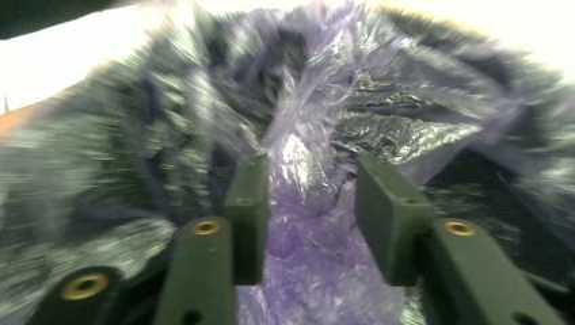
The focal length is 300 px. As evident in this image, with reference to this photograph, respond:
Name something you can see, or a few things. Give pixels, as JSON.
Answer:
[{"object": "bag", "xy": [305, 197]}]

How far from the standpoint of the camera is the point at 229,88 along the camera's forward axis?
18.8 centimetres

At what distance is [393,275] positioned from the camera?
0.253 ft
